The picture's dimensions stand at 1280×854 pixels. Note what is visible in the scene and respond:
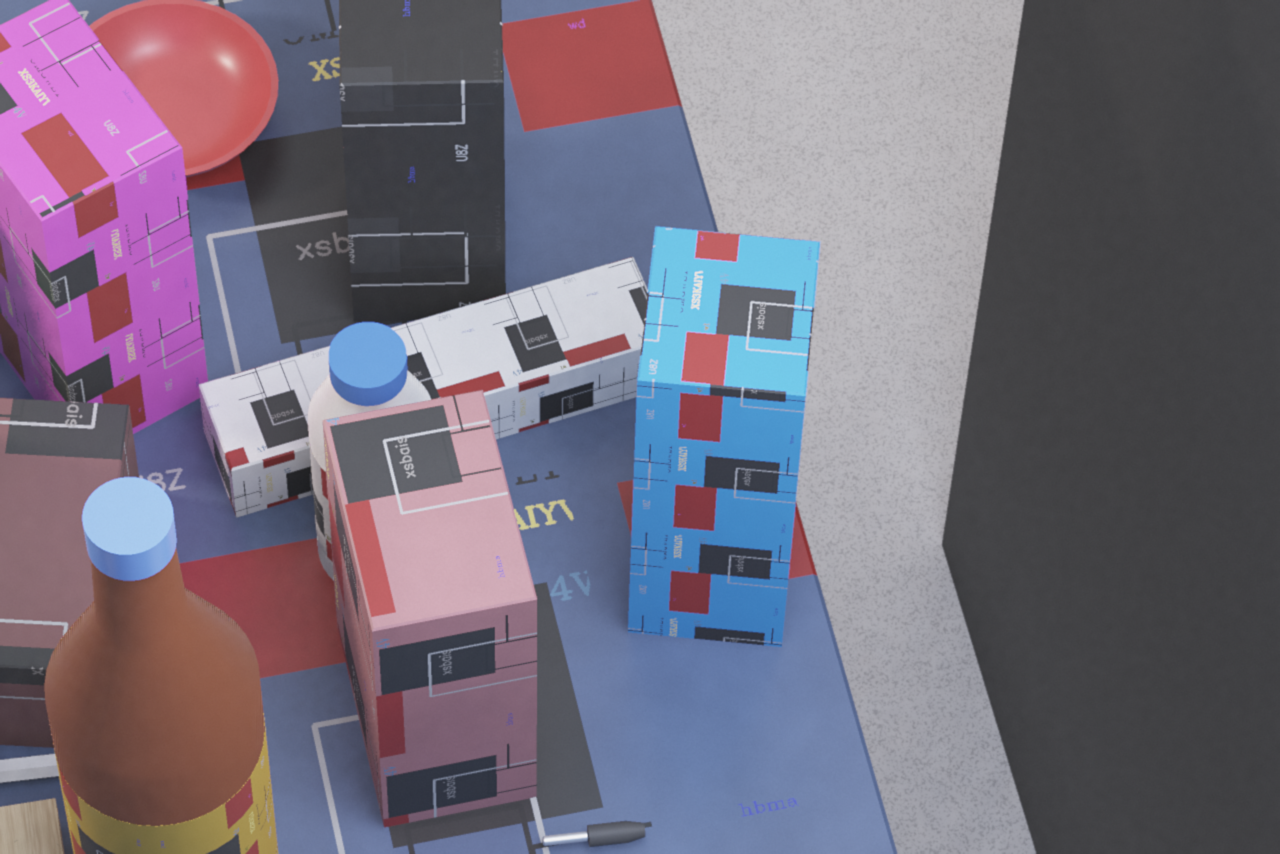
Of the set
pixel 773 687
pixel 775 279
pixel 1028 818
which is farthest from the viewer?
pixel 1028 818

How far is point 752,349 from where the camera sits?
167.2 centimetres

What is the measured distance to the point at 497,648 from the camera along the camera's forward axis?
1675mm

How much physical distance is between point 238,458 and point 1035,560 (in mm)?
735

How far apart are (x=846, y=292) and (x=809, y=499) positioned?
152 millimetres

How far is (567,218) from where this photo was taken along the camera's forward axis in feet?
6.341

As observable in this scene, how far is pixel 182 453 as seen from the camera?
6.122 feet

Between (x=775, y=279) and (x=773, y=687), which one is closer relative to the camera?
(x=775, y=279)

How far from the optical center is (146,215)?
175.4cm

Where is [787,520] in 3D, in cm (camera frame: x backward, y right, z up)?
(-173.8, 5.7, -3.6)

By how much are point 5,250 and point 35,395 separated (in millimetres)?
100

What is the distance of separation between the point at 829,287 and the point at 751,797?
1.034 m

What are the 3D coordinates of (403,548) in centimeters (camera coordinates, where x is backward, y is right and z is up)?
(-166.1, -8.7, -4.5)

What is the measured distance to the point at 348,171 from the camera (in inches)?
71.23

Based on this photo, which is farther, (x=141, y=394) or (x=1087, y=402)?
(x=1087, y=402)

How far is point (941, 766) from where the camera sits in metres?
2.615

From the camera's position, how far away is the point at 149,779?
5.172 ft
